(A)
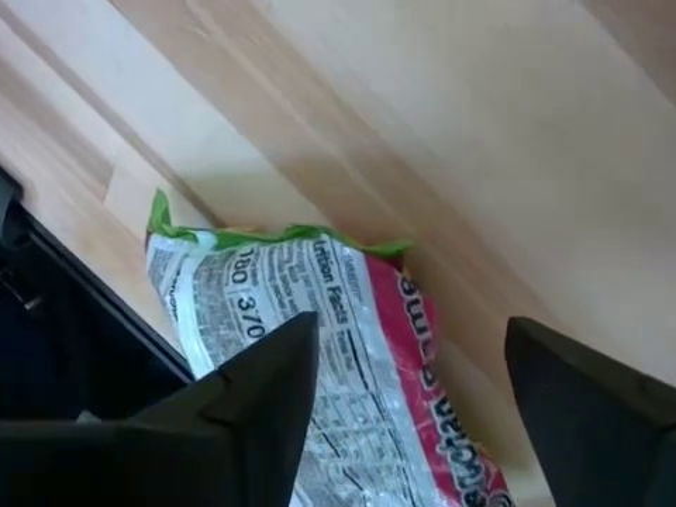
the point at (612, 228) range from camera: 0.105 meters
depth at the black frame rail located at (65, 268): 0.258 meters
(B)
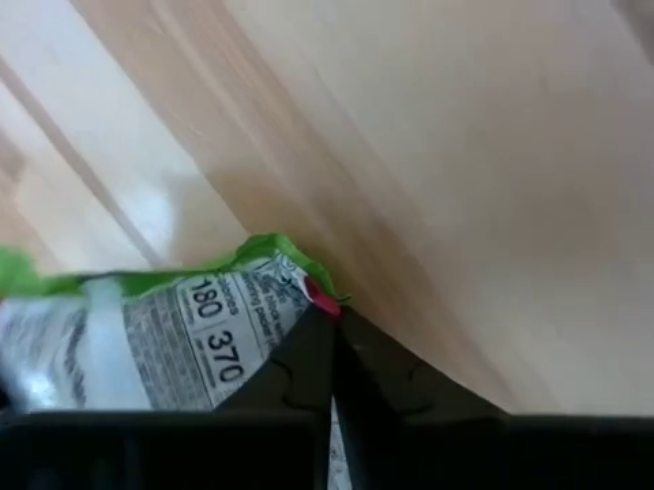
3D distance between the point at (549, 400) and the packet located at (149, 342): 0.095 meters
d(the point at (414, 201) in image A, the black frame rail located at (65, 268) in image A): 0.214 meters
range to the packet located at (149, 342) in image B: 0.102 meters
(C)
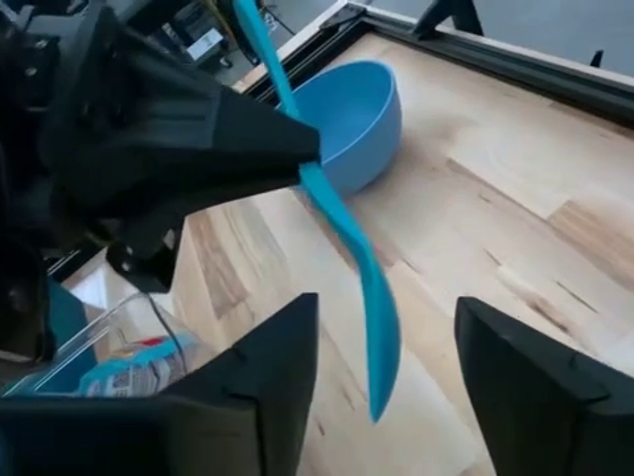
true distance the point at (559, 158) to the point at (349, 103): 0.217 meters
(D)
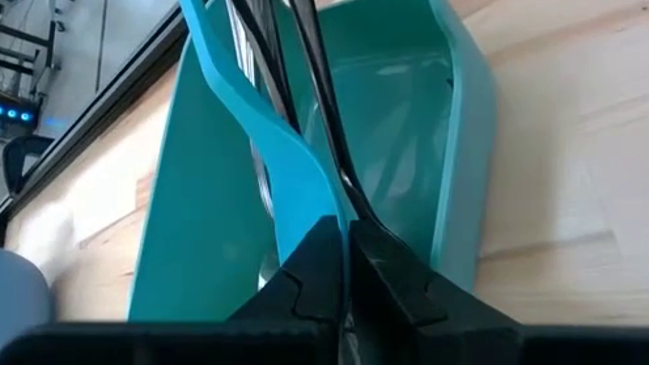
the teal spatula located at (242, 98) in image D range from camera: 0.114 meters
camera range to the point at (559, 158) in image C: 0.315 meters
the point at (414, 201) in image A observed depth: 0.128 meters
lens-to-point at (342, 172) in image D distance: 0.122 meters
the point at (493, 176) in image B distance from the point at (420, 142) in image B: 0.016 meters
